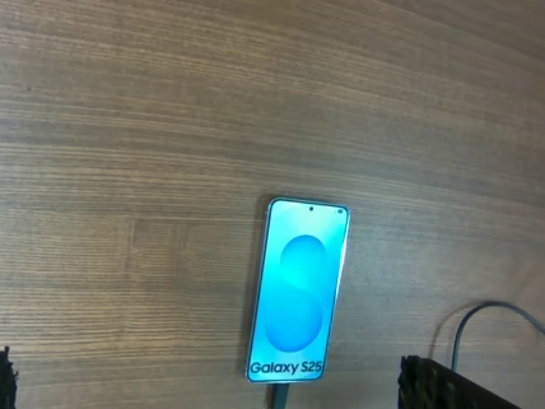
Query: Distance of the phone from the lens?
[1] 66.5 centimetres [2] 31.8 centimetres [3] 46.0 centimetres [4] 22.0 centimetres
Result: [2]
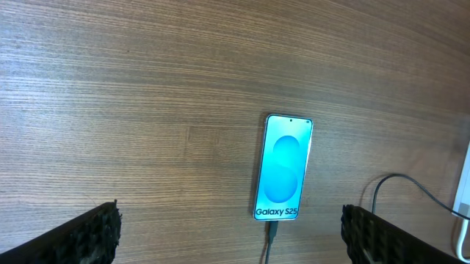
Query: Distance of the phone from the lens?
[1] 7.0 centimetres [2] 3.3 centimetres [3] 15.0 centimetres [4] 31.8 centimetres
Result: [4]
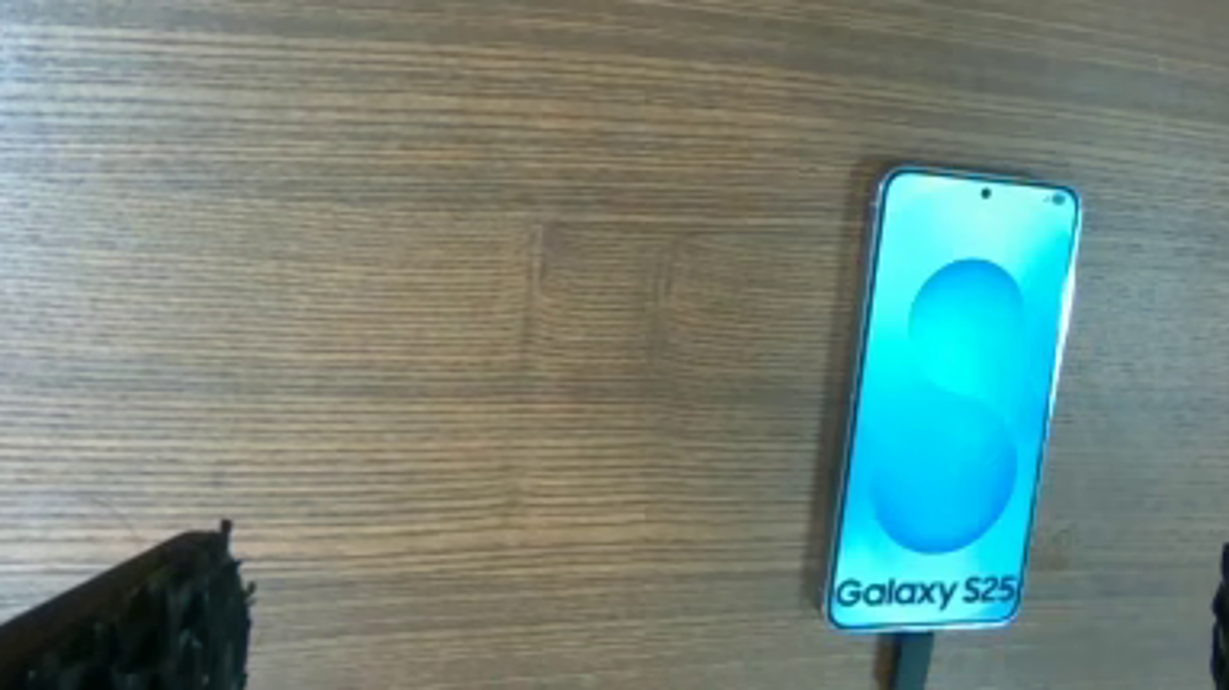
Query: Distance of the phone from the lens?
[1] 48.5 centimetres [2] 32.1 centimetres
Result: [2]
